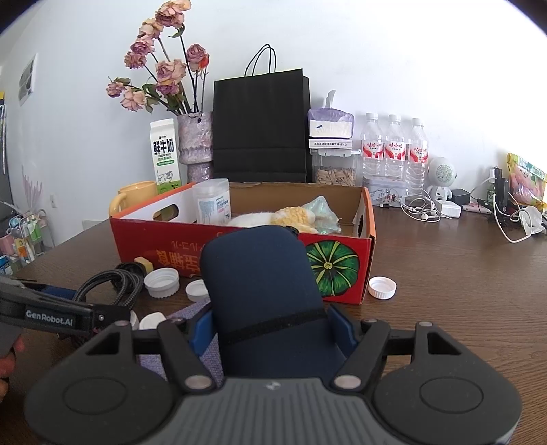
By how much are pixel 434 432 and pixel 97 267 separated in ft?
1.370

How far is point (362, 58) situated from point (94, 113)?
3.649ft

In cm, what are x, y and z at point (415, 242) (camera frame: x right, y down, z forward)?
(22.9, -0.8, 36.9)

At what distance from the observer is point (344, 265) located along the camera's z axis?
0.722 ft

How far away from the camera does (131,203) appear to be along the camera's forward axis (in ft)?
1.572

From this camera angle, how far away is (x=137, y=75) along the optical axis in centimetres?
70.5

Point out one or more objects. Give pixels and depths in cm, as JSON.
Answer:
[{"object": "navy pouch", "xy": [263, 284], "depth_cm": 12.9}, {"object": "red cardboard box", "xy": [342, 264], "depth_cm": 22.0}]

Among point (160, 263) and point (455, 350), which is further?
point (160, 263)

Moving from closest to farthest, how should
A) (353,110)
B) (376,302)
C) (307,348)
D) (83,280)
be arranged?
(307,348), (376,302), (83,280), (353,110)

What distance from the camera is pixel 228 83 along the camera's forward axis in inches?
22.35

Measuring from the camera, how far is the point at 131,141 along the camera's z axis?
83.3 cm

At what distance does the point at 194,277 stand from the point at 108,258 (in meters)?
0.184

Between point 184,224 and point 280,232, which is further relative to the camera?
point 184,224

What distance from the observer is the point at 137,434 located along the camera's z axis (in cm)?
3.5

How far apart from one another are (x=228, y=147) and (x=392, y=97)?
1.557ft

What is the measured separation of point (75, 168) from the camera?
3.249 feet

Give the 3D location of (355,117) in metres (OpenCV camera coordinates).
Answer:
(0.221, -0.352, 0.604)

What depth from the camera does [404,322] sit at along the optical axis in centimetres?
20.8
